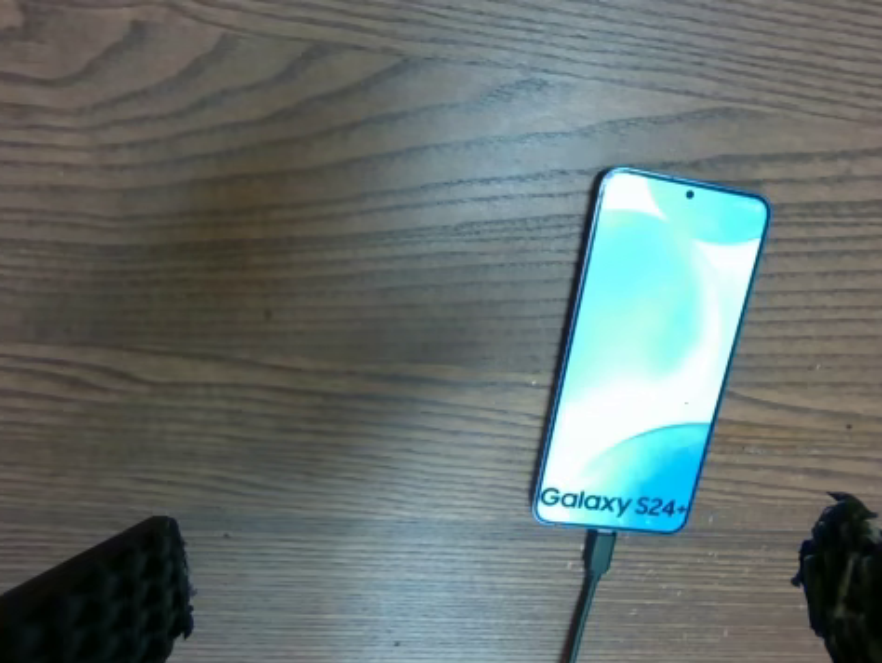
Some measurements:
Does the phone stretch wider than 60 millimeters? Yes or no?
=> yes
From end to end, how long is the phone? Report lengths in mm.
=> Maybe 156 millimeters.
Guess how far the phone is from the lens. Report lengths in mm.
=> The depth is 247 millimeters.
